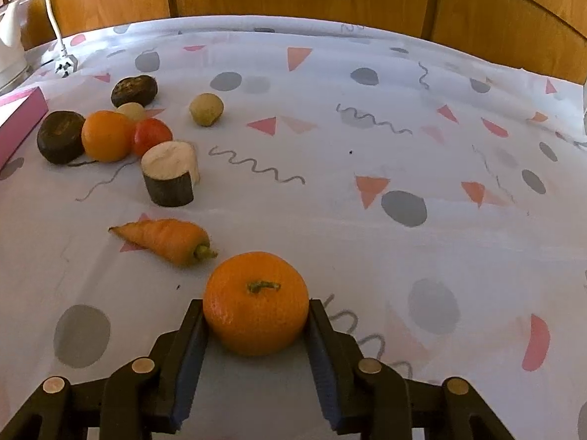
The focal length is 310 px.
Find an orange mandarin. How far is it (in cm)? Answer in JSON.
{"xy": [255, 303], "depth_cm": 9.7}
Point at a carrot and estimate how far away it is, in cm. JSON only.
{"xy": [167, 240], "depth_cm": 13.7}
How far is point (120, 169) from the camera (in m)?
0.191
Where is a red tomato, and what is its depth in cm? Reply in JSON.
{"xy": [152, 134], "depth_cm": 18.2}
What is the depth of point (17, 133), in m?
0.212
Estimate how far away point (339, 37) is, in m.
0.344
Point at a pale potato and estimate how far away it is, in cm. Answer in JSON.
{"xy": [206, 109], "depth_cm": 21.4}
